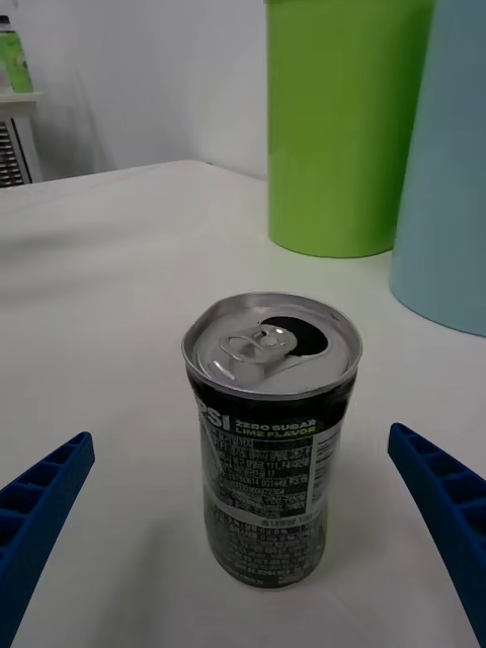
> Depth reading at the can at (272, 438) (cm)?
10.5 cm
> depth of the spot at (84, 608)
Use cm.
15.0 cm
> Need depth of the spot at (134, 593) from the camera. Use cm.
15.3 cm
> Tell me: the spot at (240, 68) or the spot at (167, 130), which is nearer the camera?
The spot at (240, 68)
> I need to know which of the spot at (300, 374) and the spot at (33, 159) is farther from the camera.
The spot at (33, 159)
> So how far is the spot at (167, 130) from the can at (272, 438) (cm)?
97.0 cm
